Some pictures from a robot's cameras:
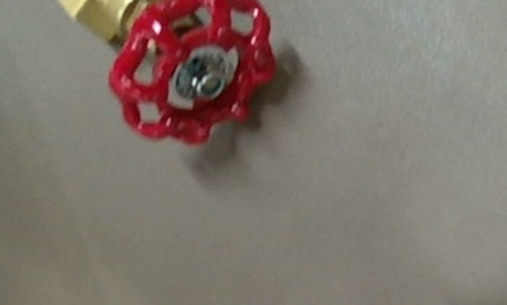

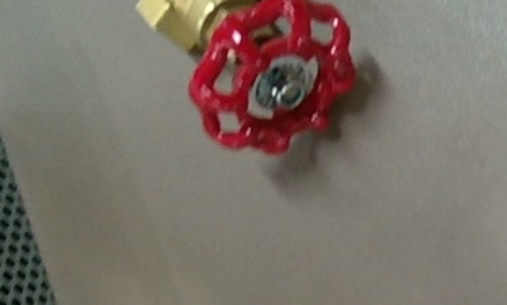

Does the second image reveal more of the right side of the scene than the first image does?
no
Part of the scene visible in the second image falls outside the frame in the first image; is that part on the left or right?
left
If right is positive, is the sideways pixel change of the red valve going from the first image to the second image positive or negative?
positive
